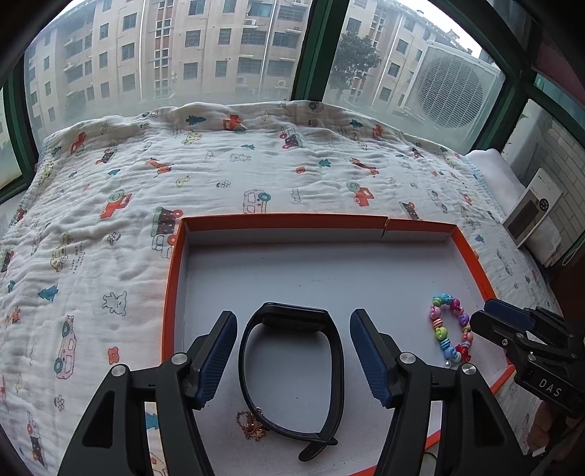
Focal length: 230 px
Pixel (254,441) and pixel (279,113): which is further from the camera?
pixel (279,113)
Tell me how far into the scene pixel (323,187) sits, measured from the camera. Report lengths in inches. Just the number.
9.9
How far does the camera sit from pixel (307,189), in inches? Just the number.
9.6
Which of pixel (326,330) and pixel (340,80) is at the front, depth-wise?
pixel (326,330)
